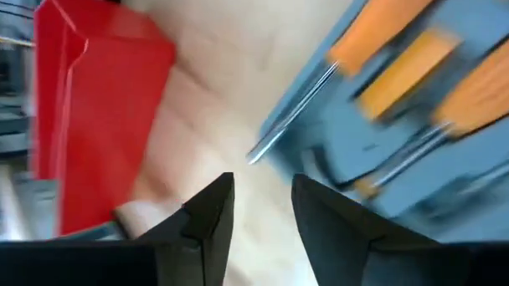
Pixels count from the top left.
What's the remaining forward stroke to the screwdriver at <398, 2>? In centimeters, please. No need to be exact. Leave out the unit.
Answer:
5
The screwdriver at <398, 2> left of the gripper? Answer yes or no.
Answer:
no
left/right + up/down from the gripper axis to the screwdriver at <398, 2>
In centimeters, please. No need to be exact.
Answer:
right 6, then up 7
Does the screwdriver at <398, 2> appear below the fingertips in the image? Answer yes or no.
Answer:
no
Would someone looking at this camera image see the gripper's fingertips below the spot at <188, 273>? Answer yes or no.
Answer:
no
